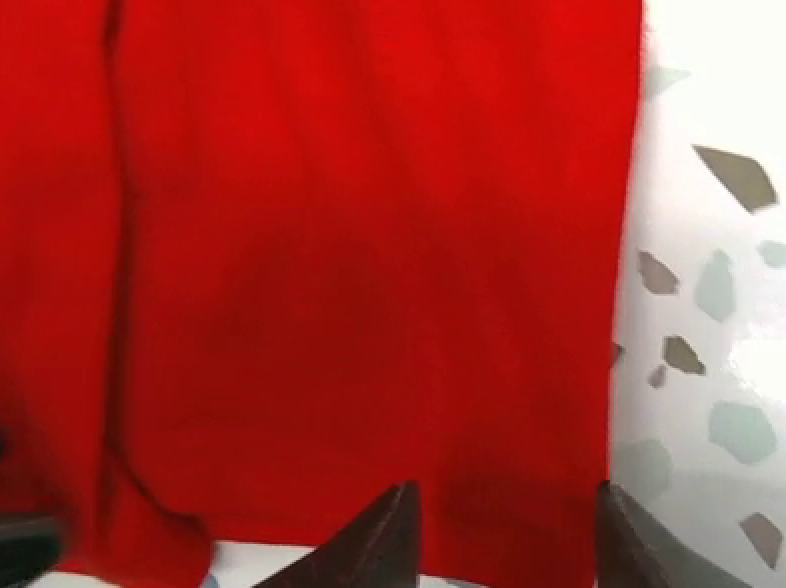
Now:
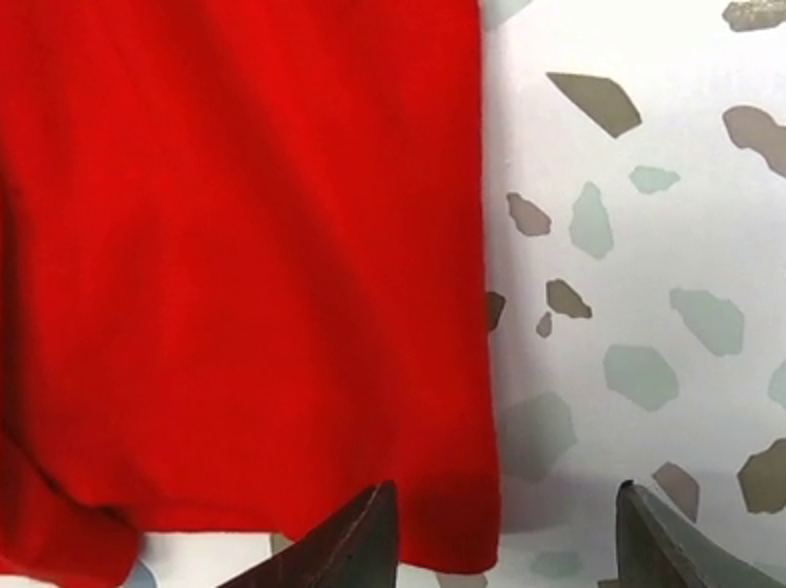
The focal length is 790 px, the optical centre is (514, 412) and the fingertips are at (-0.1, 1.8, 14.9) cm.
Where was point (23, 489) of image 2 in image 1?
[115, 493]
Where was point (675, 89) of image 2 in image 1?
out of view
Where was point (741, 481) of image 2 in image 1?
out of view
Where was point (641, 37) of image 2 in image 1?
out of view
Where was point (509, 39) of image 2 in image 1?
[660, 110]
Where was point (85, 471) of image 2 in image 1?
[174, 477]
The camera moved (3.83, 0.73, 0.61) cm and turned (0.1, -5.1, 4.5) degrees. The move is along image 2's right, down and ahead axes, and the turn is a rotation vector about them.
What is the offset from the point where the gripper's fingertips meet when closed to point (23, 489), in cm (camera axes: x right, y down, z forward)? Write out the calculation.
Same point in image 1: (115, 493)
Lens distortion: small
Without the rotation = (115, 493) rotated by (-0.1, 5.1, -4.5) degrees = (207, 518)
Shift in x = 207 - 23 = 184 px
Pixels from centre = 207 - 514 = -307 px
Depth = (focal length * move right - pixels from centre * move ahead) / shift = (790 * 3.83 - (-307) * 0.61) / 184 = (3025.7 - (-187.27)) / 184 = 3212.97 / 184 = 17.5 cm
Right of the camera = (x - centre x) * depth / focal length = (23 - 514) * 17.5 / 790 = -10.9 cm
Down from the camera = (y - centre y) * depth / focal length = (489 - 412) * 17.5 / 790 = 1.7 cm
From the fingertips = (right, down, depth) - fingertips = (-10.9, 1.7, 17.5) - (-0.1, 1.8, 14.9) = (-10.8, -0.1, 2.6) cm
Would the fingertips close on that exact spot? no
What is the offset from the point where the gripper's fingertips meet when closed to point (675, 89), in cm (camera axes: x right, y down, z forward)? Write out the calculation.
Same point in image 1: out of view, so can't triangulate
Depth by eye: about 14.0 cm
Right of the camera = (x - centre x) * depth / focal length = (675 - 514) * 14.0 / 790 = 2.9 cm
Down from the camera = (y - centre y) * depth / focal length = (89 - 412) * 14.0 / 790 = -5.7 cm
From the fingertips = (right, down, depth) - fingertips = (2.9, -5.7, 14.0) - (-0.1, 1.8, 14.9) = (3.0, -7.5, -0.9) cm
Would the fingertips close on that exact spot? no
